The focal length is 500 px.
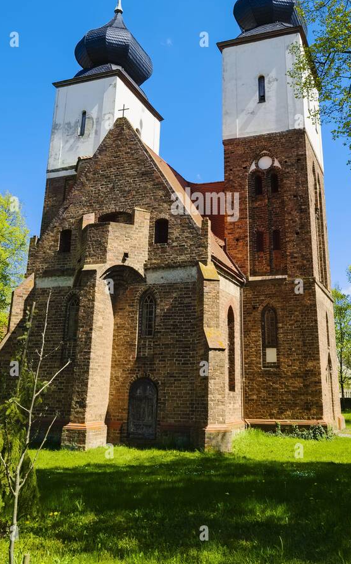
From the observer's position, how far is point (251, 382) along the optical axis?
2085 cm

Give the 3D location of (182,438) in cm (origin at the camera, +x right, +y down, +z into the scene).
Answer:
(24, 490, 1625)

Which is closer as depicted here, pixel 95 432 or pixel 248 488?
pixel 248 488

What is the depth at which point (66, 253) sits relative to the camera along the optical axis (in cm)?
1955

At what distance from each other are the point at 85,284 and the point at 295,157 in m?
11.6

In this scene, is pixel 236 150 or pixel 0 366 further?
pixel 236 150

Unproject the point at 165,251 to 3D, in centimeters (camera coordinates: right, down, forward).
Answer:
(-35, -111, 1783)

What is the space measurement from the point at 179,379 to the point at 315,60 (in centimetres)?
1058

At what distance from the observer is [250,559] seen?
604cm

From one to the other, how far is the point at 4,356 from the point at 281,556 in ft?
49.3

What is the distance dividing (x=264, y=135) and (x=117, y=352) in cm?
1265

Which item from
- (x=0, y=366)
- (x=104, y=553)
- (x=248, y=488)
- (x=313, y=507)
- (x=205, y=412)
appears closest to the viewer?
(x=104, y=553)

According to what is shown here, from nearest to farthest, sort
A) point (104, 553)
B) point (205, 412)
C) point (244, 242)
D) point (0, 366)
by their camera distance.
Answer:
1. point (104, 553)
2. point (205, 412)
3. point (0, 366)
4. point (244, 242)

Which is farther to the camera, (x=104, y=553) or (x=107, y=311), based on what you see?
(x=107, y=311)

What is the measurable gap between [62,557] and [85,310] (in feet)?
35.9

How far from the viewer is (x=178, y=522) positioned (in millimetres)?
7679

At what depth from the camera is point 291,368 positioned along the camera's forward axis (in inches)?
800

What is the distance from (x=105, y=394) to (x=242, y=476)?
24.0ft

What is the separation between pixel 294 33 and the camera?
24050mm

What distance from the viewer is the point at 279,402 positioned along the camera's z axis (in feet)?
66.4

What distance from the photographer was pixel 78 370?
54.9 ft

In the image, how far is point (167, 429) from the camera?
16.5 metres

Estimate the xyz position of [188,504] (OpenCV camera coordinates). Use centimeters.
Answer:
(24, 369, 873)
